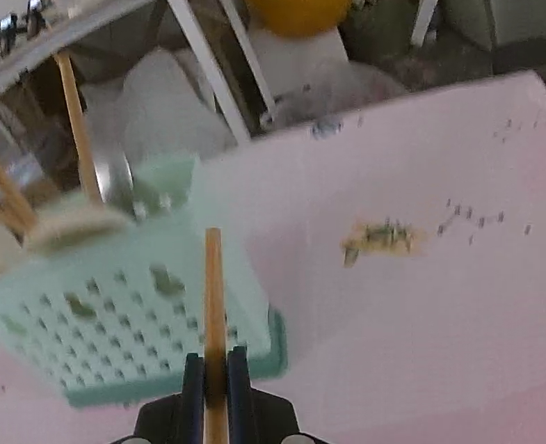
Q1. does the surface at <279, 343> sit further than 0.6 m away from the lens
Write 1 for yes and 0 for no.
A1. 0

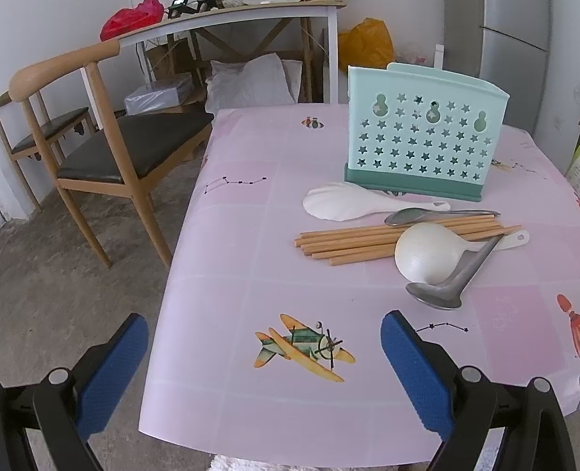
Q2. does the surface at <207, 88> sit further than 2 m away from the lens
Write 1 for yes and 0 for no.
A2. 0

